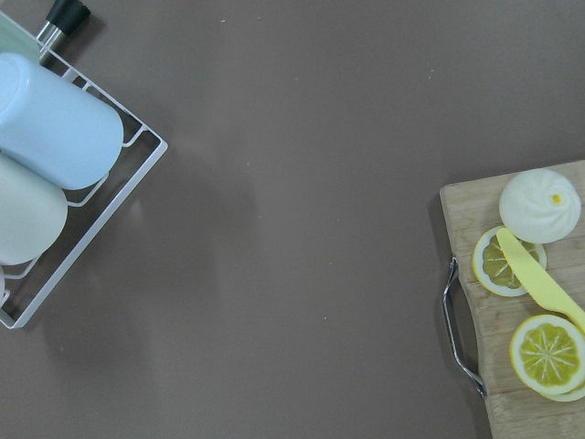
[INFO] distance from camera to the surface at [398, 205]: 0.378 m.
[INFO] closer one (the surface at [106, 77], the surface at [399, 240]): The surface at [399, 240].
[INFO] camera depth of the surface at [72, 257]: 0.402 m.
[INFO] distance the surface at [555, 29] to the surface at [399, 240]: 0.246 m.
